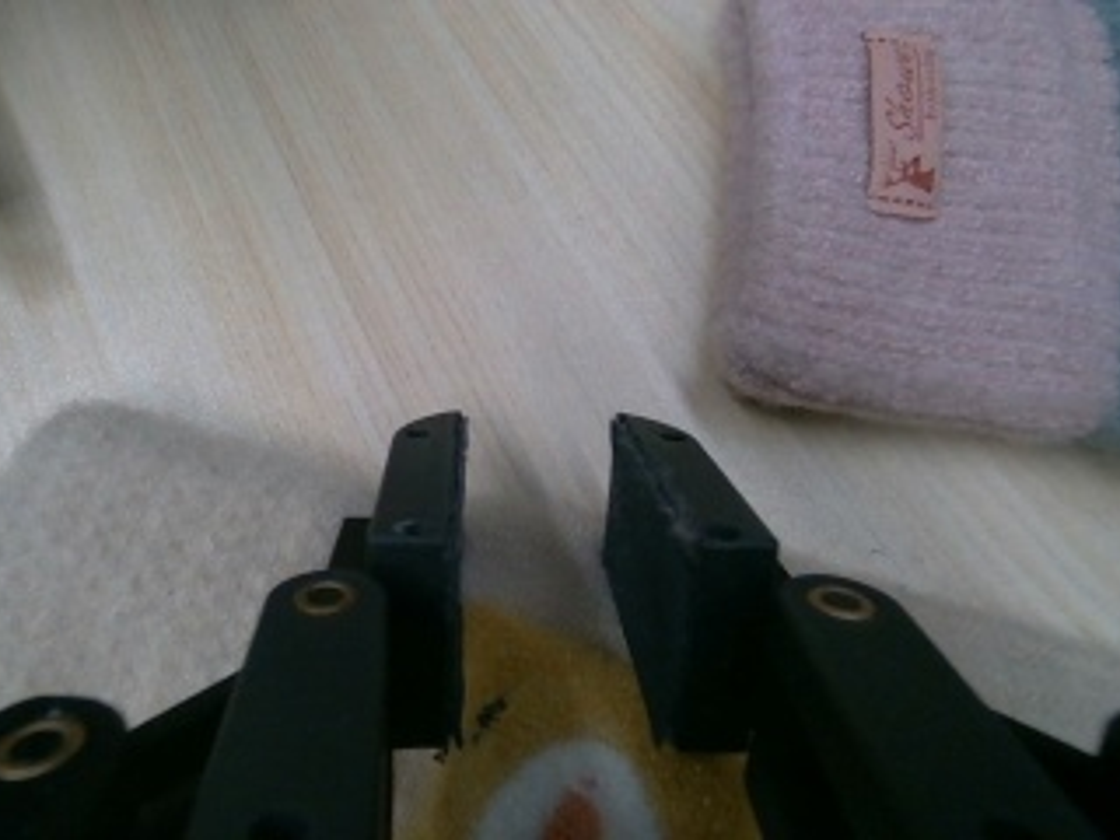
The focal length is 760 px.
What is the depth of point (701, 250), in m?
0.127
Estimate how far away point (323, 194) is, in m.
0.135
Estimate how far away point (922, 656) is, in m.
0.060
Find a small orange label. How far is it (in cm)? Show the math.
Position in the image: (901, 54)
Edges: (871, 126), (938, 125)
Apparent span = √((938 - 871)² + (126 - 125)²) = 67 px
Actual span ≈ 1.0 cm
Distance = focal length · actual span / apparent span = 760 · 1.0 / 67 = 11.3 cm
